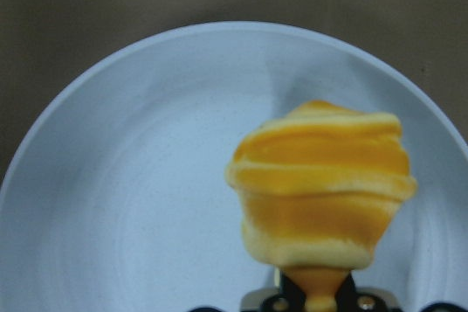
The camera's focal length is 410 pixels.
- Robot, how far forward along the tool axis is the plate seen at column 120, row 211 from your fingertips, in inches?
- 0.6 inches
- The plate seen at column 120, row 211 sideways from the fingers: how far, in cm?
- 8.1 centimetres to the left
